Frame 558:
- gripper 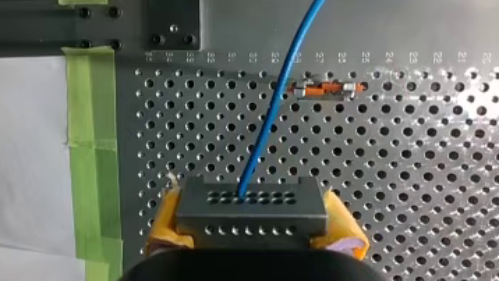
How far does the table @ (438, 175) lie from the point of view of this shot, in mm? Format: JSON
{"estimate_mm": 379}

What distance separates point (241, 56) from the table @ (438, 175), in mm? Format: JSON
{"estimate_mm": 208}

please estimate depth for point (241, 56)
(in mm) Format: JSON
{"estimate_mm": 387}

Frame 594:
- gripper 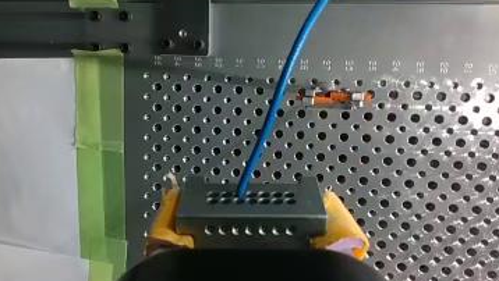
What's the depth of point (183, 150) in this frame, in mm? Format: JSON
{"estimate_mm": 411}

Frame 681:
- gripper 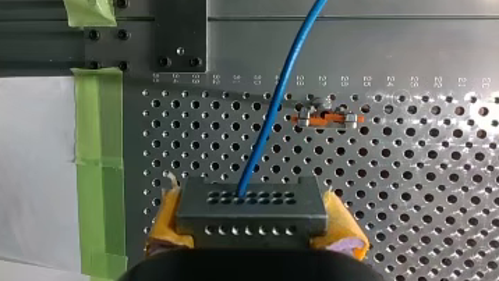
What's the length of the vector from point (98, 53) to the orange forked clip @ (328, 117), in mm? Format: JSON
{"estimate_mm": 273}

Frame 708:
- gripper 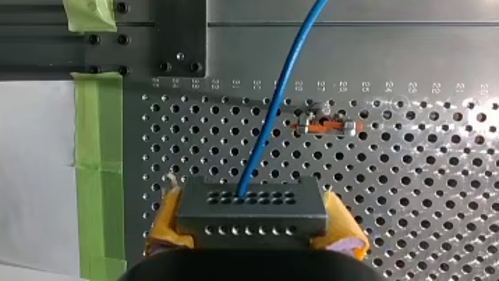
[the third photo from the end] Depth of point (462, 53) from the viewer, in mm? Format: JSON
{"estimate_mm": 365}

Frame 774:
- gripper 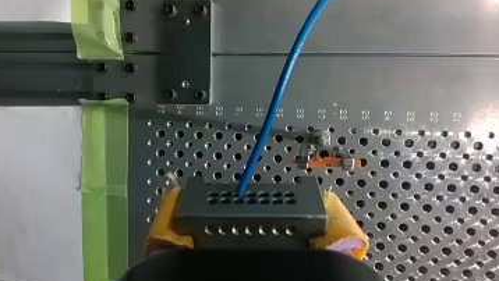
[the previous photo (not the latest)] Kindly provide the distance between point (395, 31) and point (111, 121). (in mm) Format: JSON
{"estimate_mm": 281}

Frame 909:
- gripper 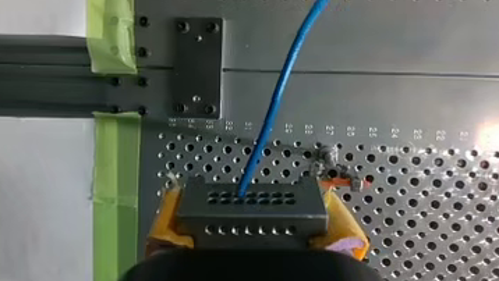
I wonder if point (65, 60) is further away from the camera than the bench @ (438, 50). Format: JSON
{"estimate": true}

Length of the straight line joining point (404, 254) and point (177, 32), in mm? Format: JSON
{"estimate_mm": 311}

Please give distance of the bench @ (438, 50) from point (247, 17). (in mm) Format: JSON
{"estimate_mm": 180}

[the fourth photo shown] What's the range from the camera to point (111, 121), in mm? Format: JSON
{"estimate_mm": 420}

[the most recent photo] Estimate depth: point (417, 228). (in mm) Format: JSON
{"estimate_mm": 401}

